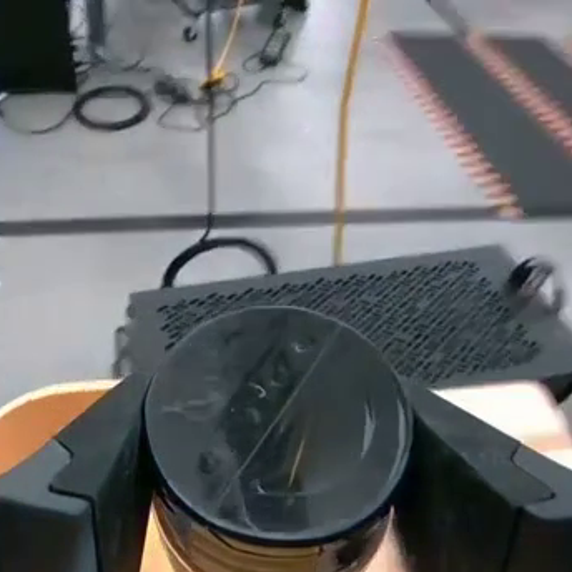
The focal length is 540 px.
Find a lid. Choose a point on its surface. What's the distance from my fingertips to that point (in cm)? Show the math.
Where the fingertips would meet: at (272, 394), depth ≈ 10.9 cm
Lid: at (278, 413), depth ≈ 8.5 cm
Forward = object depth − fingertip depth = 8.5 − 10.9 = -2.4 cm
Right of the fingertips ≈ -0.1 cm
Down from the fingertips ≈ -0.1 cm
Total distance = √(forward² + right² + down²) = √((-2.4)² + (-0.1)² + (-0.1)²) = 2.4 cm
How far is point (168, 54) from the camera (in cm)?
245.3
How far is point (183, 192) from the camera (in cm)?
179.8
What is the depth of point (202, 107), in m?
2.173
